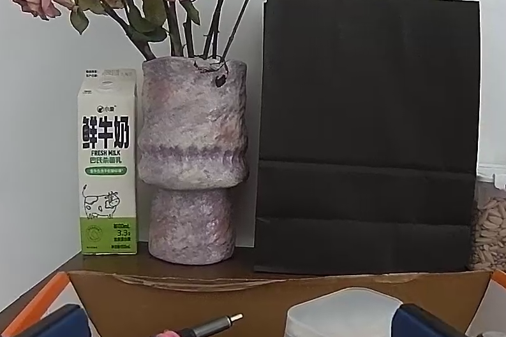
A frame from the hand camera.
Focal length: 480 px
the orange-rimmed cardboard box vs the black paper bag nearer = orange-rimmed cardboard box
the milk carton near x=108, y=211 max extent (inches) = 9.3
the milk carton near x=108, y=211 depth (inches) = 23.0
